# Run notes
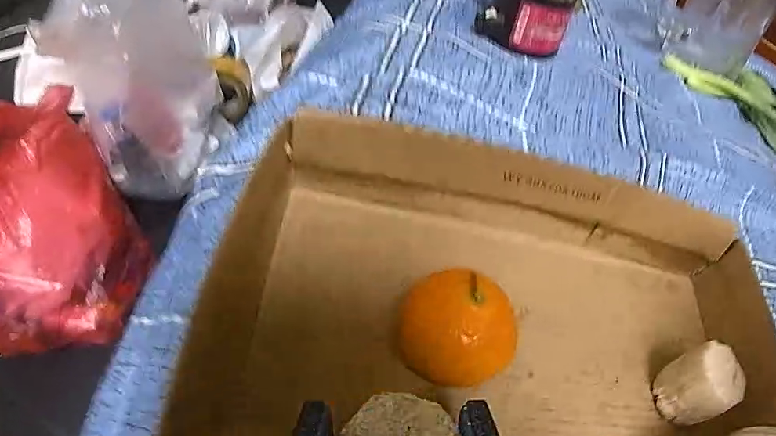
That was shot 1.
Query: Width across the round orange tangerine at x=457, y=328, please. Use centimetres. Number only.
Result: 3.7
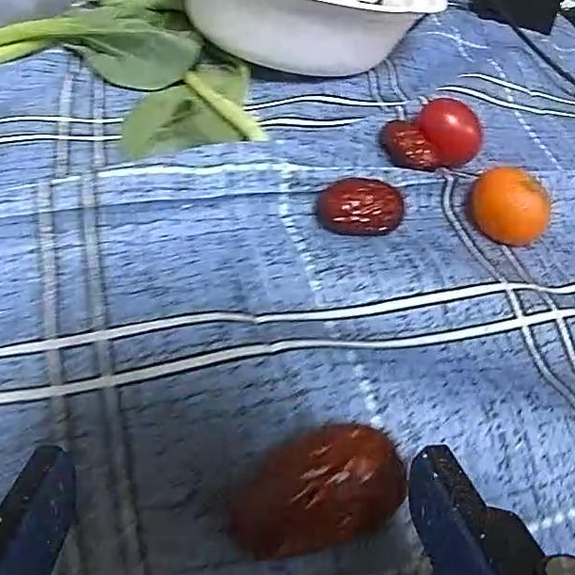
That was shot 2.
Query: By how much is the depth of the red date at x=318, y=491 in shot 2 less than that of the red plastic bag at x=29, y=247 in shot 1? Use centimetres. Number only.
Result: 23.9
